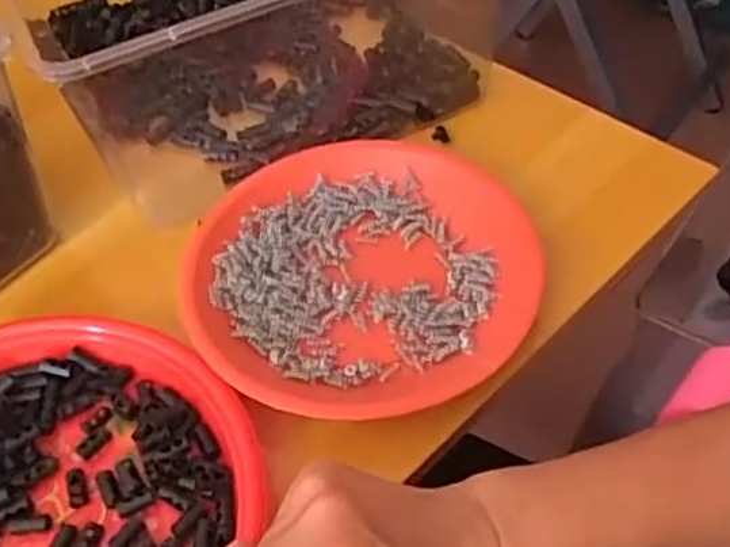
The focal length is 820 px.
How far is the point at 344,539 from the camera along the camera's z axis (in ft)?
0.93

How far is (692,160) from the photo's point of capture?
523 mm

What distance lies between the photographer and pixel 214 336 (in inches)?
17.29

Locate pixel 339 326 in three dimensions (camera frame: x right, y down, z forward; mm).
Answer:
(-14, 30, 457)

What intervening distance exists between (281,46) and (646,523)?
1.412 ft

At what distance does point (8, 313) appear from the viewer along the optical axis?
562 mm

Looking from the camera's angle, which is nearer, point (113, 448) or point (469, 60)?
point (113, 448)

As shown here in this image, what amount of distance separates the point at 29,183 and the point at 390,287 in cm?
22.0

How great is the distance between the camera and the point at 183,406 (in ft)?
1.37

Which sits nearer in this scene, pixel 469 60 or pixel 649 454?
pixel 649 454

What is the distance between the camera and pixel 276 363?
44.3 centimetres

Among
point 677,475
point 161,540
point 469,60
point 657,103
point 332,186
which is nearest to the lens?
point 677,475

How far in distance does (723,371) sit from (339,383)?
0.20 metres

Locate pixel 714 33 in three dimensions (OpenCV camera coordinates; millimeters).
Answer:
(540, -372, 1288)

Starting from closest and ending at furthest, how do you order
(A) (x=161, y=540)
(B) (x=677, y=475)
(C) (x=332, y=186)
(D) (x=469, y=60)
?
(B) (x=677, y=475) < (A) (x=161, y=540) < (C) (x=332, y=186) < (D) (x=469, y=60)

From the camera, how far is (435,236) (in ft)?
1.63

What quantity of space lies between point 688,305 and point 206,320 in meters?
0.44

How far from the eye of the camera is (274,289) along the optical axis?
470 millimetres

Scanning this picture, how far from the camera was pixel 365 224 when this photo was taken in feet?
1.66

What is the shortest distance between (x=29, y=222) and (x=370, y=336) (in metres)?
0.22

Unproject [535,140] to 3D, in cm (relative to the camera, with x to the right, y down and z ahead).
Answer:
(11.2, -8.7, 54.2)

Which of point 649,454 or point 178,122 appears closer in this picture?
point 649,454

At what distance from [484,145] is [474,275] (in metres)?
0.11
